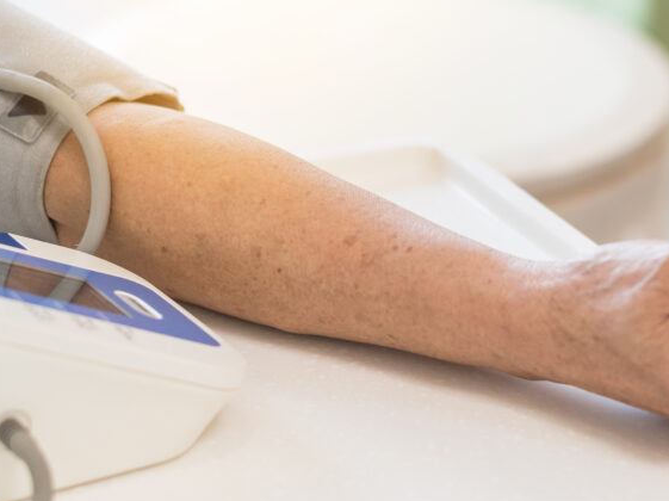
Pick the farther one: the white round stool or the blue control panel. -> the white round stool
